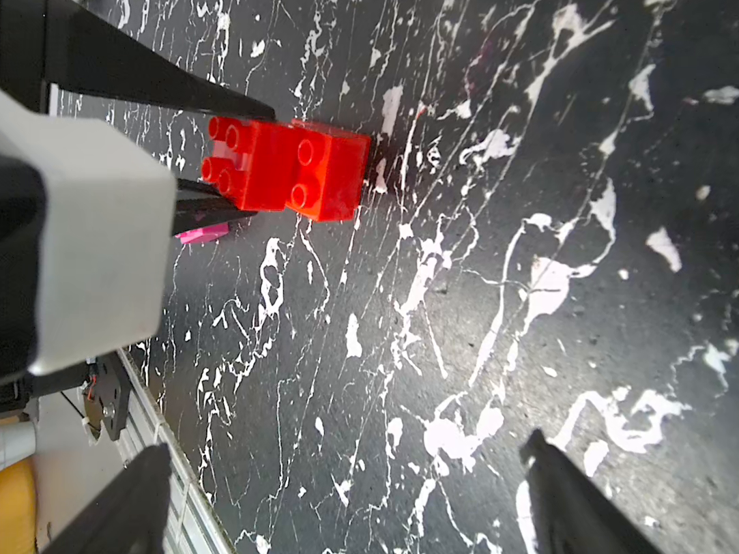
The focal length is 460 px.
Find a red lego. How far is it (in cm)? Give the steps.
Pixel: (294, 164)
Edge pixels: (212, 155), (362, 179)
Span in pixels = √((362 - 212)² + (179 - 155)²) = 152 px
Actual span ≈ 5.9 cm
Distance = focal length · actual span / span in pixels = 460 · 5.9 / 152 = 17.9 cm
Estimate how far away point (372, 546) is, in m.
0.212
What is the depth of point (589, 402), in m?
0.143
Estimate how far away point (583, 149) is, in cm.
14.4
